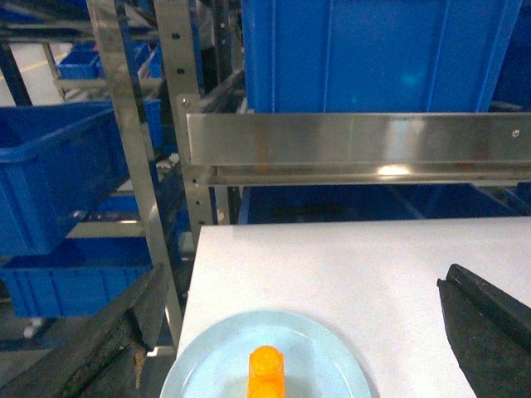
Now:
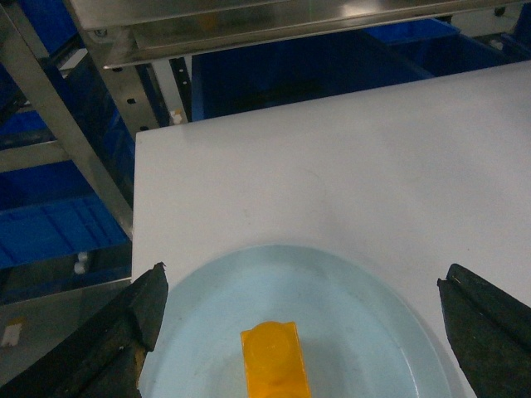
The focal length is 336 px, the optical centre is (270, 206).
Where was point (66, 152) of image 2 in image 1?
[144, 231]
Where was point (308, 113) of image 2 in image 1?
[321, 231]
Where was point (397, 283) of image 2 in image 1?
[358, 353]
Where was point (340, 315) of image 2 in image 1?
[315, 366]
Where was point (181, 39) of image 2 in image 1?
[245, 175]
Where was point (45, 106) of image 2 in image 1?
[142, 198]
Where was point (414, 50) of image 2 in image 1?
[430, 192]
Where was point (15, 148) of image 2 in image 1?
[111, 222]
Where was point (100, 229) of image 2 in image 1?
hidden
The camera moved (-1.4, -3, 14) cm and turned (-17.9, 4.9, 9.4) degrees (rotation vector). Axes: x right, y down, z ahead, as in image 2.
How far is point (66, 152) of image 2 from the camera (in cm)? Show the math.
Same point in image 1: (144, 231)
Lens distortion: small
Corrected for the turn = (144, 231) rotated by (17.9, -4.9, -9.4) degrees = (105, 148)
Parallax in x = 105 - 66 = 39 px
Pixels from centre = 105 - 270 = -165 px
Depth = (focal length * move right - pixels from centre * move ahead) / parallax = (336 * (-1.4) - (-165) * 14) / 39 = (-470.4 - (-2310)) / 39 = 1839.6 / 39 = 47.2 cm
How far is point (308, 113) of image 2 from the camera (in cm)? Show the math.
Same point in image 1: (321, 231)
Lens distortion: small
Corrected for the turn = (321, 231) rotated by (17.9, -4.9, -9.4) degrees = (288, 119)
Parallax in x = 288 - 308 = -20 px
Pixels from centre = 288 - 270 = 18 px
Depth = (focal length * move right - pixels from centre * move ahead) / parallax = (336 * (-1.4) - 18 * 14) / (-20) = (-470.4 - 252) / (-20) = -722.4 / (-20) = 36.1 cm
